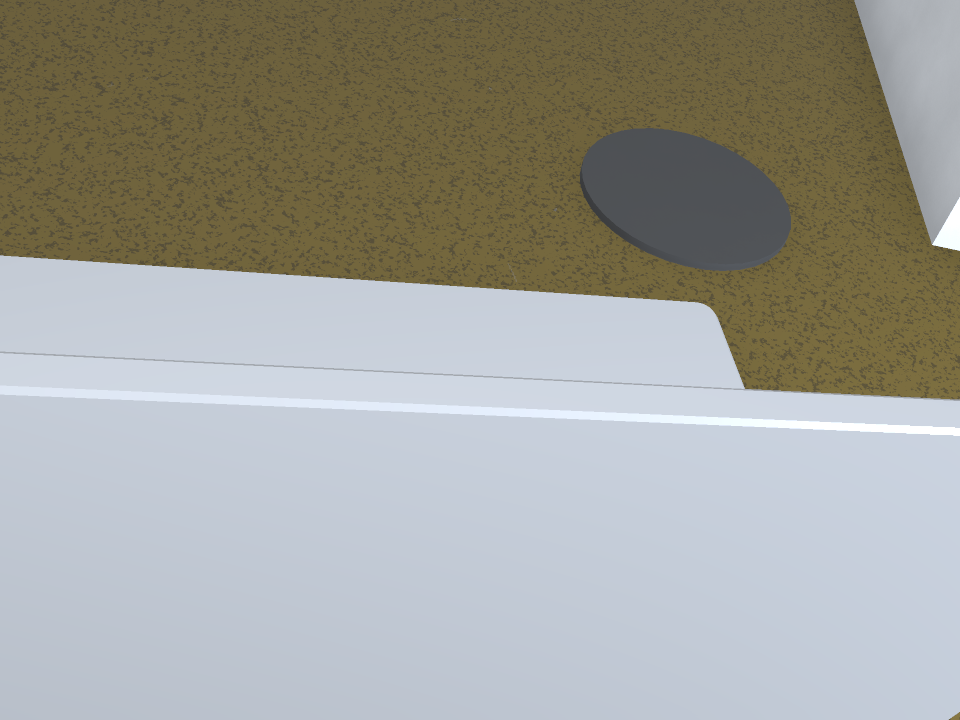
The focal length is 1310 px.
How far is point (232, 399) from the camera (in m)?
0.208
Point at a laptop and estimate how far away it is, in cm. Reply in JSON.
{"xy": [450, 510], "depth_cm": 24.4}
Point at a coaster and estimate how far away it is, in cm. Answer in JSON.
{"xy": [685, 199], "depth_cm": 61.6}
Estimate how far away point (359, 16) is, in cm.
68.0
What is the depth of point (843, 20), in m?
0.797
